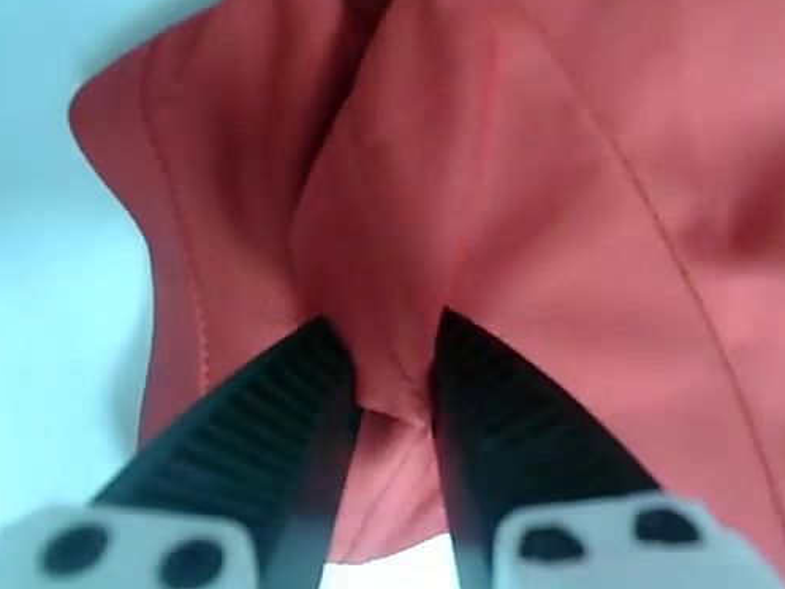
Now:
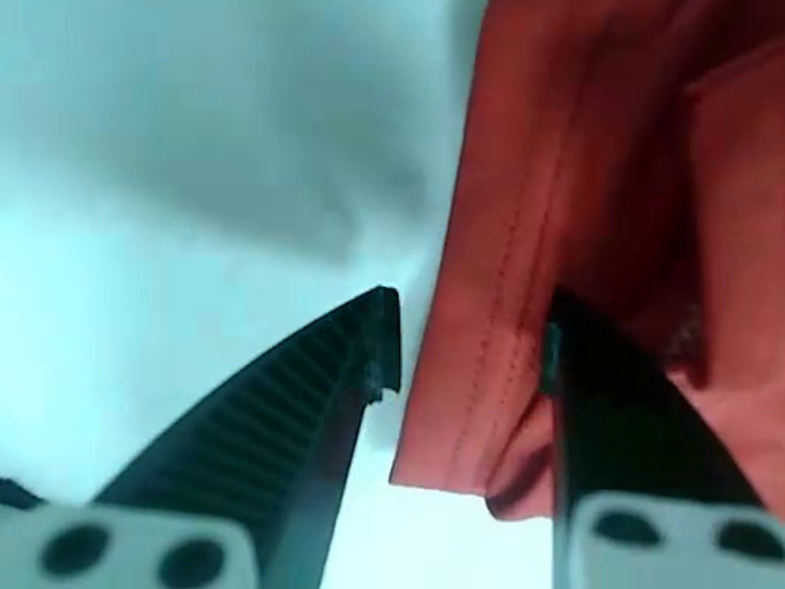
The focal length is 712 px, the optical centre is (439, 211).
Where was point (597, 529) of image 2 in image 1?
on the gripper
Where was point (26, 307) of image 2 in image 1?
out of view
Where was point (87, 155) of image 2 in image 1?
out of view
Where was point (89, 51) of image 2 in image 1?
out of view
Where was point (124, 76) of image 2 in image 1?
out of view
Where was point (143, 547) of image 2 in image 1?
on the gripper
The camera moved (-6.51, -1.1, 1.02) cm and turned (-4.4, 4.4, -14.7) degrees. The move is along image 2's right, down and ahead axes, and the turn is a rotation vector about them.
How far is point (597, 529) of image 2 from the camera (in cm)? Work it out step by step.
Same point in image 1: it moves with the camera, so can't triangulate
Estimated depth ≈ 7.5 cm
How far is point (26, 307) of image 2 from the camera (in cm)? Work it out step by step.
Same point in image 1: out of view, so can't triangulate
Estimated depth ≈ 13.4 cm
